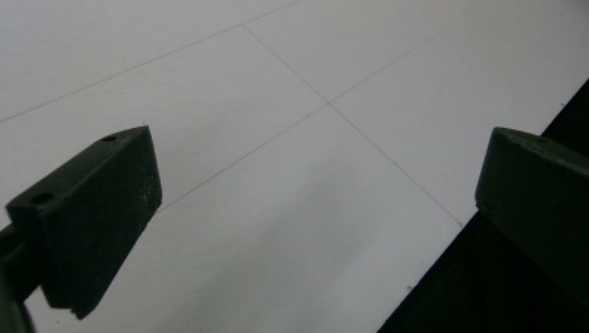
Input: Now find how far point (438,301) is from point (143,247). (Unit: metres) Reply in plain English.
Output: Straight line: 0.142 m.
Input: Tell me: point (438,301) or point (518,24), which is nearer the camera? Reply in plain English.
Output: I'd say point (438,301).
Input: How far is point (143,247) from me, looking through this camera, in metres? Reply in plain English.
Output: The depth is 0.146 m.
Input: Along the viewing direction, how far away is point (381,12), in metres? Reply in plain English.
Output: It's roughly 0.269 m from the lens.
